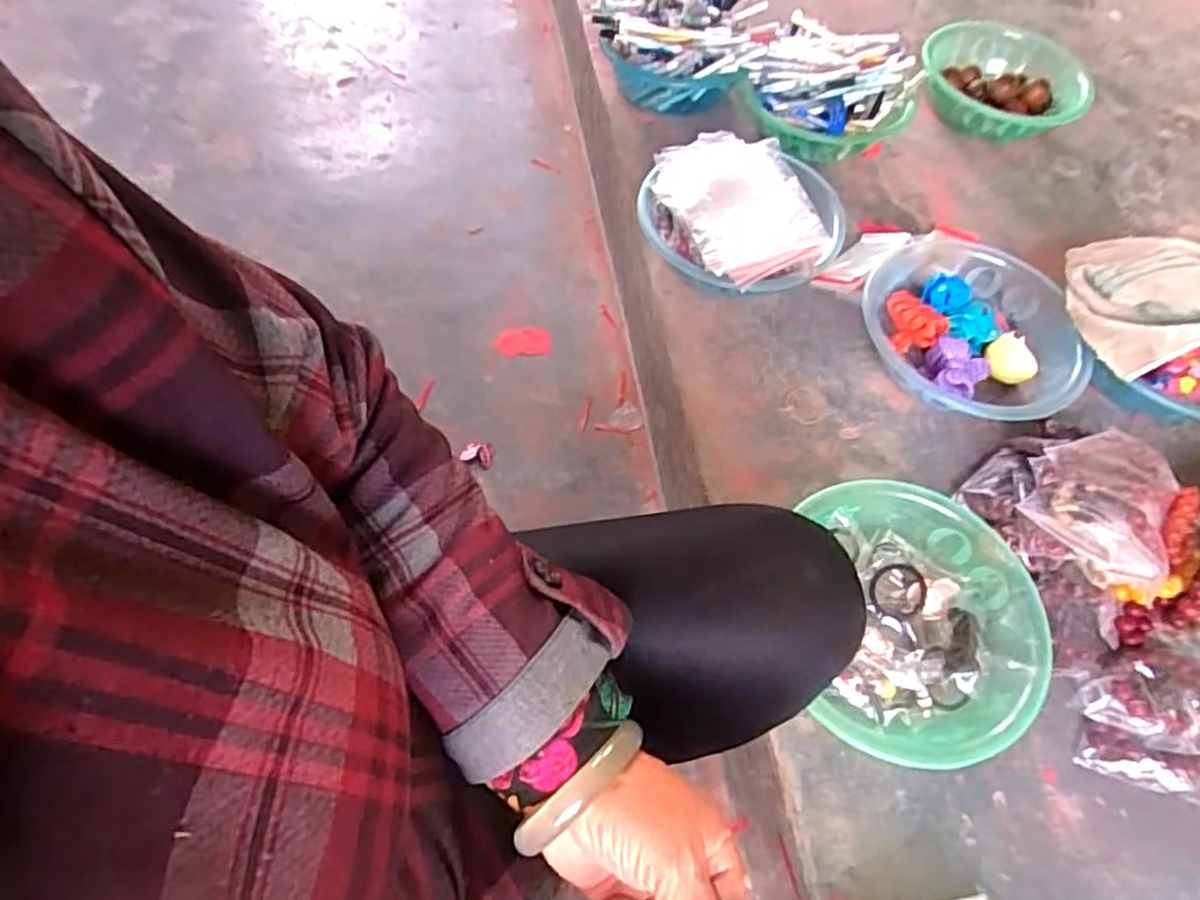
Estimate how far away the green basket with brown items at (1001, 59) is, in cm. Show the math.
Opposite edges: (919, 54), (1093, 101)
Physical size ≈ 26.2 cm
Size in the image = √((1093 − 919)² + (101 − 54)²) = 180 px
Focal length ≈ 690 px
Distance = focal length × physical size ÷ size in the image = 690 × 26.2 ÷ 180 = 100.4 cm
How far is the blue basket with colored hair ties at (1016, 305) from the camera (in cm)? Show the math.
Opposite edges: (866, 332), (1078, 333)
Physical size ≈ 23.9 cm
Size in the image = √((1078 − 866)² + (333 − 332)²) = 212 px
Distance = focal length × physical size ÷ size in the image = 690 × 23.9 ÷ 212 = 77.8 cm
